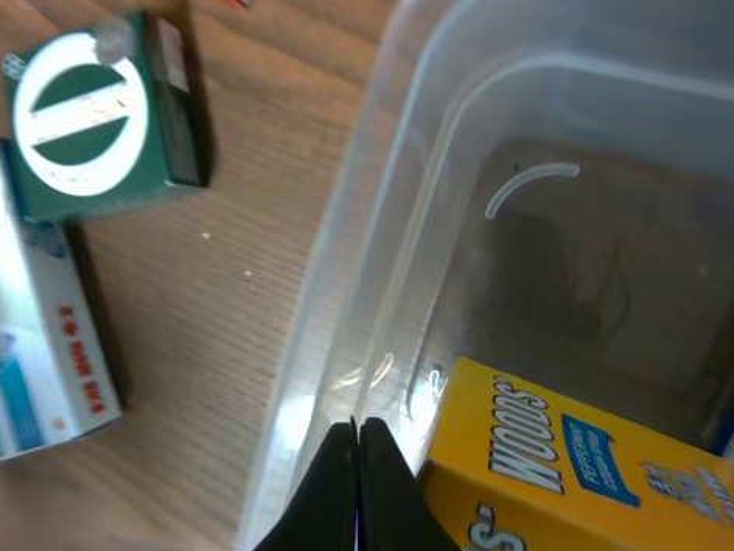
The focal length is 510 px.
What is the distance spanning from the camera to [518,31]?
159 mm

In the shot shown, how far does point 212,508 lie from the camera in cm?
20.1

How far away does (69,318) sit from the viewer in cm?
19.8

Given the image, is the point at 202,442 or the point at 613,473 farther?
the point at 202,442

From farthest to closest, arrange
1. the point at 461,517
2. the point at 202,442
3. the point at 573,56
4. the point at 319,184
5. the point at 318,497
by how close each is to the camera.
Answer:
the point at 202,442 > the point at 319,184 > the point at 573,56 > the point at 461,517 > the point at 318,497

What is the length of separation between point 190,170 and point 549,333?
0.449 ft

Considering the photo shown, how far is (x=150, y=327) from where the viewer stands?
7.94 inches

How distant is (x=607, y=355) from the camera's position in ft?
0.525

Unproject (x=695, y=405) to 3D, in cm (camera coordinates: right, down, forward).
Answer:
(10.0, 4.0, 15.5)

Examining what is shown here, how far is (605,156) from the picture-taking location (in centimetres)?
15.6

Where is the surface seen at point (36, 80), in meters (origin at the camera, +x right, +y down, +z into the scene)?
(-0.120, -0.071, 0.179)

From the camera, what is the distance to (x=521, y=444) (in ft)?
0.330

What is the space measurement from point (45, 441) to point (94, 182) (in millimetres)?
100

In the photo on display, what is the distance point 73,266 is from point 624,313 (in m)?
0.208

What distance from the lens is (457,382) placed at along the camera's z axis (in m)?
0.122

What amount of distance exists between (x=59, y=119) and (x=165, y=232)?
0.175 ft

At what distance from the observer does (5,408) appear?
0.192 m

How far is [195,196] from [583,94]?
0.140m

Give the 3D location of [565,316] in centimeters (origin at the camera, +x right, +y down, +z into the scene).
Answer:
(6.3, 1.3, 16.2)

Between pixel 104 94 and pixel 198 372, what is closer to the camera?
pixel 104 94

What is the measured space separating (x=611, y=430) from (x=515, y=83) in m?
0.106

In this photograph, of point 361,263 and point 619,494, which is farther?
point 361,263

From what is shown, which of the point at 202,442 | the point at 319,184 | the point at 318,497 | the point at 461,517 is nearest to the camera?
the point at 318,497
